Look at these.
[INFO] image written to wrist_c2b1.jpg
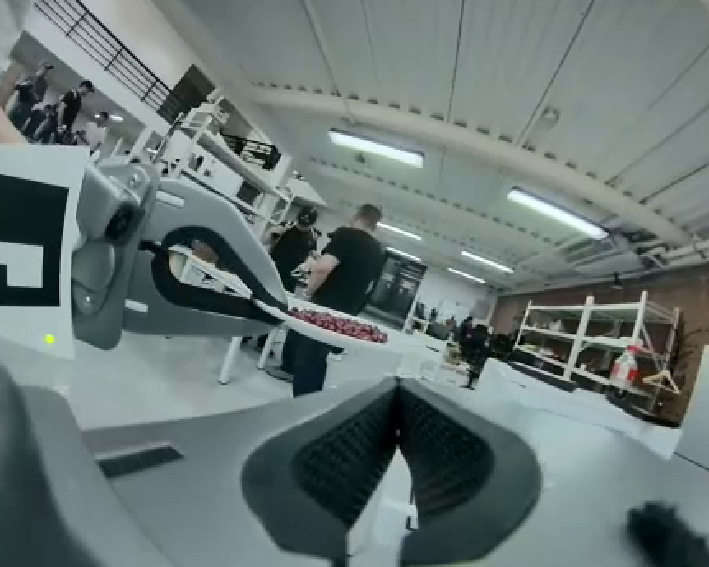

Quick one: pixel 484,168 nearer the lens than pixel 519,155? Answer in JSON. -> {"estimate": false}
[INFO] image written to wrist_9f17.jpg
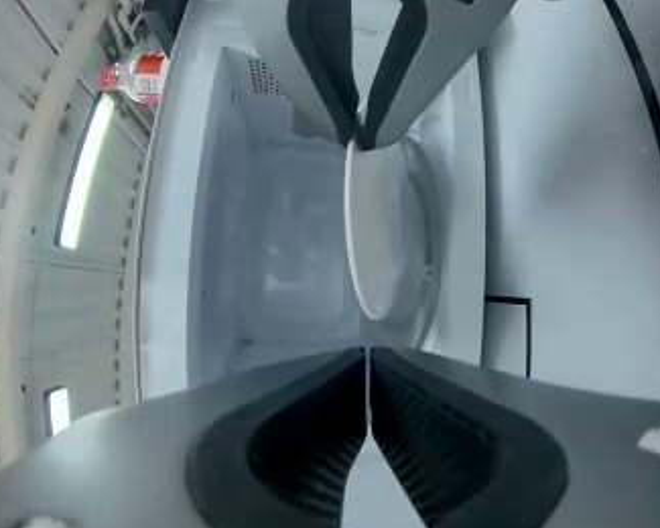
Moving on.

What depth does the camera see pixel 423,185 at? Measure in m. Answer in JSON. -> {"estimate_m": 0.25}
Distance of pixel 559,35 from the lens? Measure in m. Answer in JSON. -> {"estimate_m": 0.14}
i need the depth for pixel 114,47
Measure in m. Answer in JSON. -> {"estimate_m": 2.15}
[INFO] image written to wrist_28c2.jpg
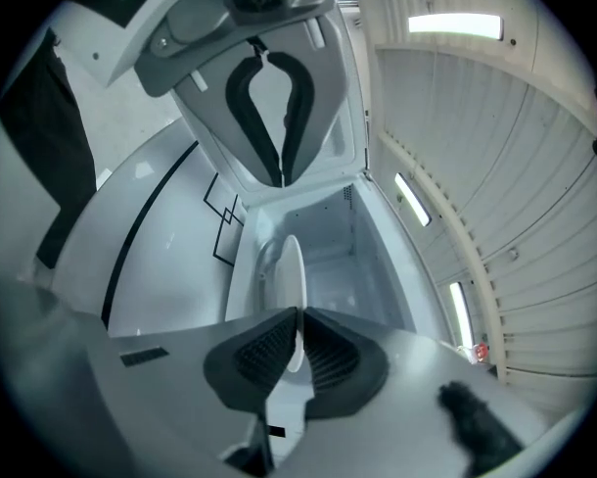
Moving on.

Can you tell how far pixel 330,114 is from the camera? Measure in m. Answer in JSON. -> {"estimate_m": 0.08}
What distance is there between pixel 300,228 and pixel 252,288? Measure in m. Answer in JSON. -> {"estimate_m": 0.20}
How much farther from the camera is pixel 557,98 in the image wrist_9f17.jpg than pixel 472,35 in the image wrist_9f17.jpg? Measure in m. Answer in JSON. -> {"estimate_m": 0.07}
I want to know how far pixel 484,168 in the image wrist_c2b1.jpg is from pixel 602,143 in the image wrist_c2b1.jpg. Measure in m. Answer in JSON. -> {"estimate_m": 1.34}
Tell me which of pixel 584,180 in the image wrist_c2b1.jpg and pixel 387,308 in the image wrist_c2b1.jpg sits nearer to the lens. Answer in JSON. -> {"estimate": "pixel 584,180 in the image wrist_c2b1.jpg"}
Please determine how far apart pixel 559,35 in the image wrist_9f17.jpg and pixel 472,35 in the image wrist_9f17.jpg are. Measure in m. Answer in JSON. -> {"estimate_m": 0.13}
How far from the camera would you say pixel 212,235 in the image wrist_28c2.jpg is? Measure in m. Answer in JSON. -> {"estimate_m": 0.22}
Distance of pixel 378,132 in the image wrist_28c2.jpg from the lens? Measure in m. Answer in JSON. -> {"estimate_m": 2.71}
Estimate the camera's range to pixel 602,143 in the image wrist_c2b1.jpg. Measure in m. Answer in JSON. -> {"estimate_m": 1.20}
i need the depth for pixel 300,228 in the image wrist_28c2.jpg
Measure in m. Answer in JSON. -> {"estimate_m": 0.36}
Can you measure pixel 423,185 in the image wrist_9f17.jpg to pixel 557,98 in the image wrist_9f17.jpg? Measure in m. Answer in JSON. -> {"estimate_m": 0.13}
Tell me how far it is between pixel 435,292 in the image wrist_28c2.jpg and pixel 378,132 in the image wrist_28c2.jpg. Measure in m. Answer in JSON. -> {"estimate_m": 4.00}
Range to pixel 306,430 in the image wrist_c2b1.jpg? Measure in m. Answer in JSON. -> {"estimate_m": 0.09}
